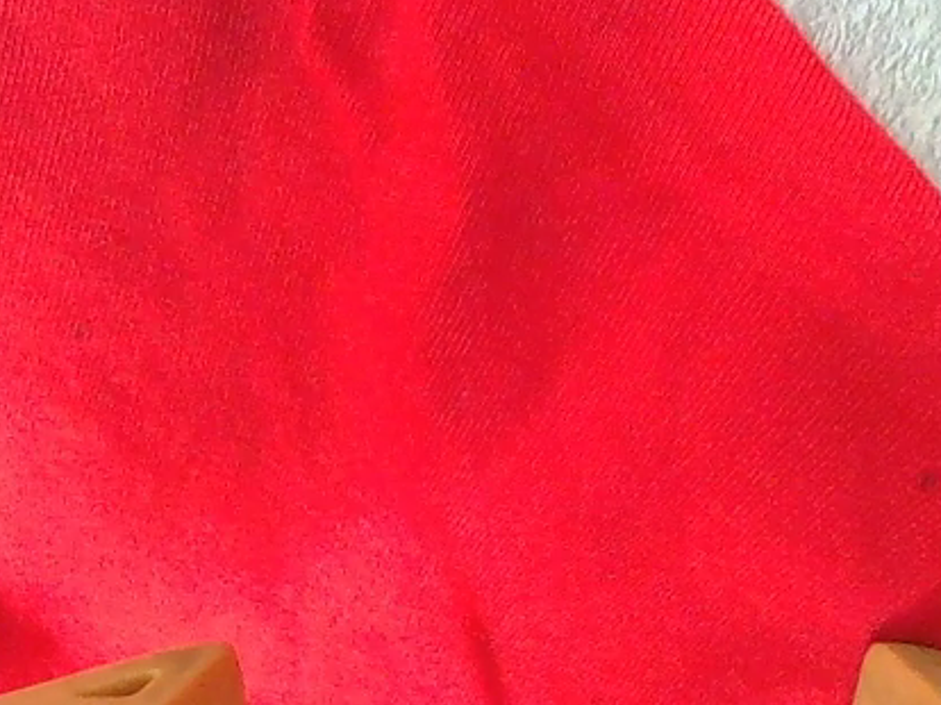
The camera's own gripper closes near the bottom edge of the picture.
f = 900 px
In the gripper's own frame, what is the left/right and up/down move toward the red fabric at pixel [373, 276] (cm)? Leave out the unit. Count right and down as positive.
-1.9, -3.9

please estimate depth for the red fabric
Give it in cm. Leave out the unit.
9.3

